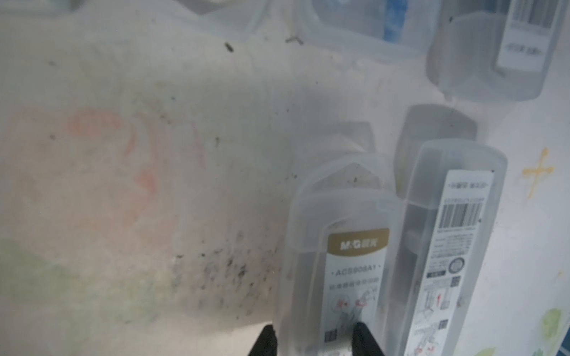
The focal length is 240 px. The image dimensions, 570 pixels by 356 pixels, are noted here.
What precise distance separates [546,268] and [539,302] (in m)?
0.03

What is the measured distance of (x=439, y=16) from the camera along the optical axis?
0.08 meters

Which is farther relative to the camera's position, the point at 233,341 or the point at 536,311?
the point at 536,311

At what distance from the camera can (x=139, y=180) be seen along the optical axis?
79 millimetres

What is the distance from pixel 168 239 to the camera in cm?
8.5

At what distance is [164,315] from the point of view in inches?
3.57

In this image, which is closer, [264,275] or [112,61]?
[112,61]

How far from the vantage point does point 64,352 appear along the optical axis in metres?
0.09

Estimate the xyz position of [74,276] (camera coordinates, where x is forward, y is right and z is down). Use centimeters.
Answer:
(8.1, -6.6, 2.9)

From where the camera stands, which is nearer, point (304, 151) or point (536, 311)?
point (304, 151)

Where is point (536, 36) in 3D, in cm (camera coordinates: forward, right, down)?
(7.6, 8.5, -4.5)

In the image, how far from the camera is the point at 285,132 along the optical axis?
8.5 centimetres

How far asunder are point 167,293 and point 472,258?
0.12 m

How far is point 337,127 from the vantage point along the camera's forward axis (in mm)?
88

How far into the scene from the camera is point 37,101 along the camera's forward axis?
7.0 centimetres

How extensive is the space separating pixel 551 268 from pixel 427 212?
0.15 metres

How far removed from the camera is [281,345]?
88 millimetres

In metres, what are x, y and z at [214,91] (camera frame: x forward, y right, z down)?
(0.077, -0.021, -0.024)

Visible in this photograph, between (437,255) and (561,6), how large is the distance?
0.297ft

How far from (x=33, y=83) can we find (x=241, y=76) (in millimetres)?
51

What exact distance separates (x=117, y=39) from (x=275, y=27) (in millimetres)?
42

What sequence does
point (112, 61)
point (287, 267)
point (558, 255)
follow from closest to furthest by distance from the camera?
1. point (112, 61)
2. point (287, 267)
3. point (558, 255)

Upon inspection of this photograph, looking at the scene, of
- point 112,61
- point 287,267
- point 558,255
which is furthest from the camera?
point 558,255
